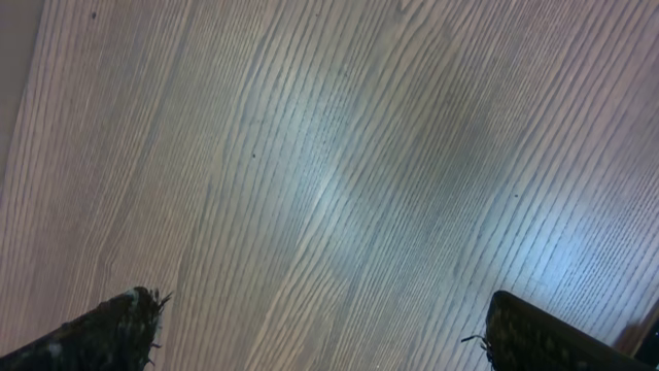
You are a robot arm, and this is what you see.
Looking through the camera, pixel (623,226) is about 0.33m away.
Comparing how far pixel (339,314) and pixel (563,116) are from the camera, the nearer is pixel (563,116).
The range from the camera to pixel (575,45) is 0.31m.
